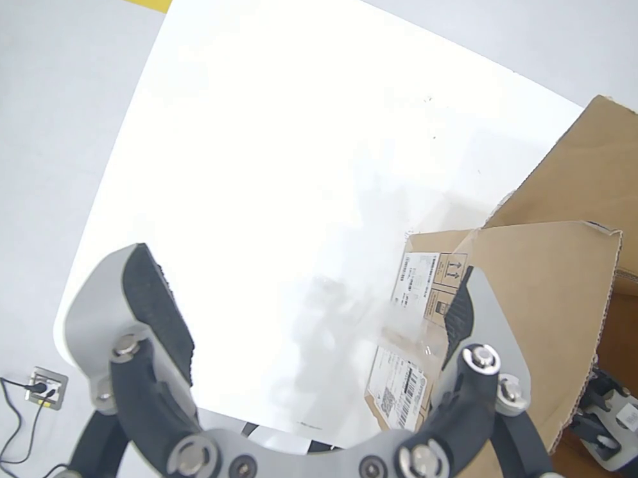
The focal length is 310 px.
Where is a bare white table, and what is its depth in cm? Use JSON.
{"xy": [272, 138], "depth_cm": 40.6}
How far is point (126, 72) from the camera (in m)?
0.972
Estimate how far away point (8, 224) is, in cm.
93.4
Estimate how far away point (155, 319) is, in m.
0.096
